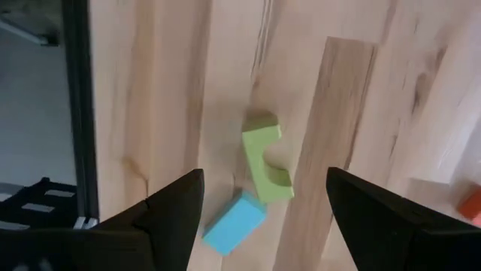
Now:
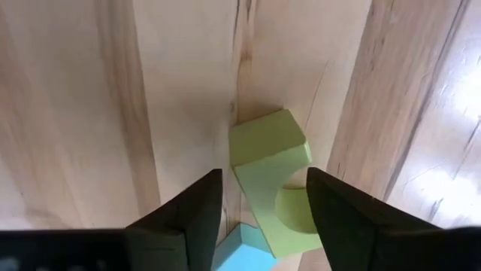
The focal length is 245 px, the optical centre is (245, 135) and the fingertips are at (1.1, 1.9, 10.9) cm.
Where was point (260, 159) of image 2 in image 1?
[256, 130]
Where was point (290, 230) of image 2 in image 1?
[271, 183]
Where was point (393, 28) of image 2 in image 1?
[333, 78]
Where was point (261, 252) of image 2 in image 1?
[253, 208]
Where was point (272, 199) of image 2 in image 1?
[260, 156]
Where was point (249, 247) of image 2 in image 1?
[245, 200]
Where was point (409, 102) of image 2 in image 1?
[348, 119]
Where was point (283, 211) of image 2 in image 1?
[267, 171]
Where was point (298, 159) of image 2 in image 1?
[274, 134]
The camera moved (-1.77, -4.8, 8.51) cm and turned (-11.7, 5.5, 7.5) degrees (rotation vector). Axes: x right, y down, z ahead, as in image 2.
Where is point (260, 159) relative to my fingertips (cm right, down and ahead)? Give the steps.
Same point in image 1: (256, 130)
Lens distortion: small
Corrected for the turn = (256, 130) rotated by (11.7, -5.5, -7.5) degrees = (228, 79)
Parallax in y = 79 - 159 = -80 px
Pixels from centre = 79 - 135 = -56 px
Depth = (focal length * move down - pixels from centre * move ahead) / parallax = (245 * (-4.8) - (-56) * 8.51) / (-80) = (-1176 - (-476.56)) / (-80) = -699.44 / (-80) = 8.7 cm
Right of the camera = (x - centre x) * depth / focal length = (260 - 245) * 8.7 / 245 = 0.5 cm
Down from the camera = (y - centre y) * depth / focal length = (159 - 135) * 8.7 / 245 = 0.9 cm
Offset = (right, down, depth) - fingertips = (0.5, 0.9, 8.7) - (1.1, 1.9, 10.9) = (-0.6, -1.0, -2.2) cm
Between the fingers? maybe
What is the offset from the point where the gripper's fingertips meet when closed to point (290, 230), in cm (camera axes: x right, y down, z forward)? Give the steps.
Same point in image 1: (271, 183)
Lens distortion: small
Corrected for the turn = (271, 183) rotated by (11.7, -5.5, -7.5) degrees = (250, 130)
Parallax in y = 130 - 230 = -100 px
Pixels from centre = 130 - 135 = -5 px
Depth = (focal length * move down - pixels from centre * move ahead) / parallax = (245 * (-4.8) - (-5) * 8.51) / (-100) = (-1176 - (-42.55)) / (-100) = -1133.45 / (-100) = 11.3 cm
Right of the camera = (x - centre x) * depth / focal length = (290 - 245) * 11.3 / 245 = 2.1 cm
Down from the camera = (y - centre y) * depth / focal length = (230 - 135) * 11.3 / 245 = 4.4 cm
Offset = (right, down, depth) - fingertips = (2.1, 4.4, 11.3) - (1.1, 1.9, 10.9) = (1.0, 2.5, 0.4) cm
Between the fingers? no
